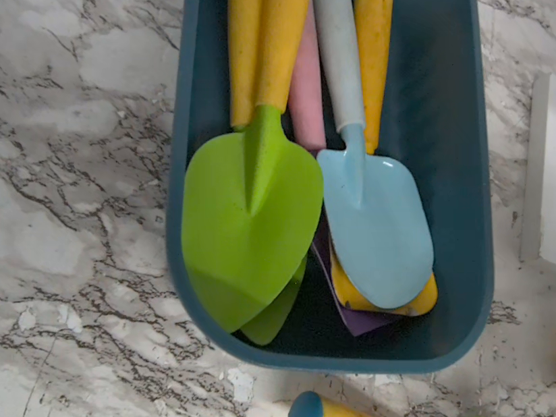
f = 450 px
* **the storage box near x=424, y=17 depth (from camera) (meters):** 0.306
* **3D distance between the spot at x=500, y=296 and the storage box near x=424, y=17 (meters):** 0.185
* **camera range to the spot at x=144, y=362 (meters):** 0.218
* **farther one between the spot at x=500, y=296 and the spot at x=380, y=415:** spot at x=500, y=296
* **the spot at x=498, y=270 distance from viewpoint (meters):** 0.319
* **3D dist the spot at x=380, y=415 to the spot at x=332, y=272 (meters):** 0.091
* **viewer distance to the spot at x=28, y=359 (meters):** 0.201
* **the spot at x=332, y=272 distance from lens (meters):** 0.234
